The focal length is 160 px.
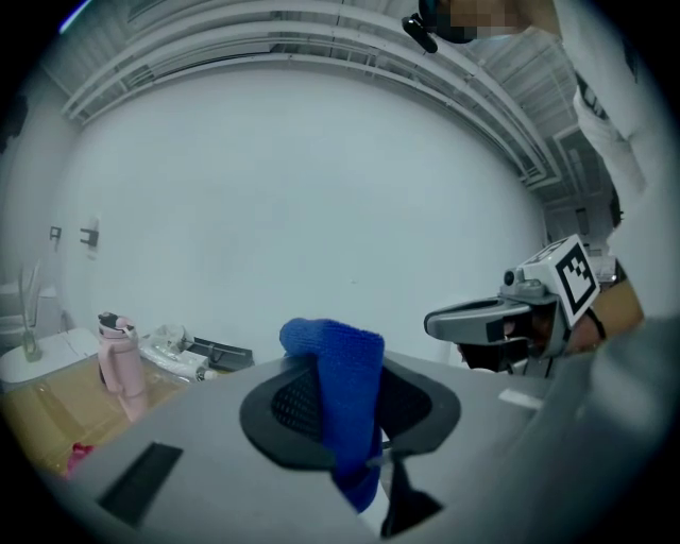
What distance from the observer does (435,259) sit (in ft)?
2.642

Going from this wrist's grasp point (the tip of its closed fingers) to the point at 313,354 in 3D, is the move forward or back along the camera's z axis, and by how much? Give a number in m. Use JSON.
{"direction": "back", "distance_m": 0.023}

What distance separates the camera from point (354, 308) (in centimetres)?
70.3

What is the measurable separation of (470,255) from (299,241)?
40.77 inches

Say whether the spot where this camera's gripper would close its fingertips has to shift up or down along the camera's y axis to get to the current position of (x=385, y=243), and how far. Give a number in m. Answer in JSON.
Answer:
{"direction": "up", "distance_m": 0.184}

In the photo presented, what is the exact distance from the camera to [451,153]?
88.4 centimetres

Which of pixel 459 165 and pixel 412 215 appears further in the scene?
pixel 459 165

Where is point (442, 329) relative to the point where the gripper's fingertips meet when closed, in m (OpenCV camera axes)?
(0.096, 0.007, 0.033)

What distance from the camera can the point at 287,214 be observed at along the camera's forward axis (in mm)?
654

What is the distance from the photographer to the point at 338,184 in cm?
70.4

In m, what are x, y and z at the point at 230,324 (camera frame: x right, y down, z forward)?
(-0.480, 0.231, 0.591)

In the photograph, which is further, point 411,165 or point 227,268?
point 411,165

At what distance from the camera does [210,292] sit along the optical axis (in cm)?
57.9

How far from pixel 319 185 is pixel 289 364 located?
2.484ft

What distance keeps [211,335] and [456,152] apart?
1912mm

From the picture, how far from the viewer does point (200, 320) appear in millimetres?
563

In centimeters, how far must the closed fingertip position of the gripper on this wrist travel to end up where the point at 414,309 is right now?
77.4

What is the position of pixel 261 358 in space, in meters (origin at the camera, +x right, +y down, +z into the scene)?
(-0.350, 0.386, 0.611)

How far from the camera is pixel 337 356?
3.18 inches

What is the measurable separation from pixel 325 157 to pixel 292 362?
869 mm

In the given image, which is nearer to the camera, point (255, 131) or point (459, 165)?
point (255, 131)

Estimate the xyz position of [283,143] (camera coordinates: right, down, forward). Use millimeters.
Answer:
(-292, -638, 652)

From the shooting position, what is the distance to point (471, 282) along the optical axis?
2.862 feet

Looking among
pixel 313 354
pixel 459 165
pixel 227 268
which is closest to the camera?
pixel 313 354

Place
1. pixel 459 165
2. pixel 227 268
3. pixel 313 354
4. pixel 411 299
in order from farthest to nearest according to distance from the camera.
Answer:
pixel 459 165, pixel 411 299, pixel 227 268, pixel 313 354

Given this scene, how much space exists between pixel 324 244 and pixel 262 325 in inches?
17.19

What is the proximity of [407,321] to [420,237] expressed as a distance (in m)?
0.443
